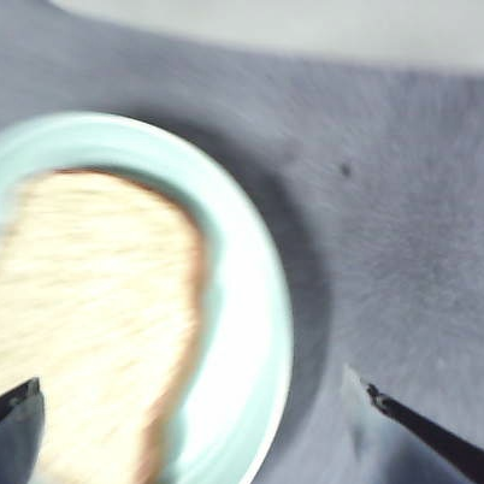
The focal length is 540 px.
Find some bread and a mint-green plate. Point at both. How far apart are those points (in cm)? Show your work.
Bread: pixel (87, 307), depth ≈ 23.4 cm
Mint-green plate: pixel (224, 426), depth ≈ 22.4 cm
Difference across the image ≈ 7.6 cm
Depth difference = 23.4 - 22.4 = 1.0 cm
Distance = sqrt(difference across the image^2 + depth difference^2) = sqrt(7.6^2 + 1.0^2) = 7.7 cm
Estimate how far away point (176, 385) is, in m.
0.23
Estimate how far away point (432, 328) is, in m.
0.20
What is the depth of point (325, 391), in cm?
21.8
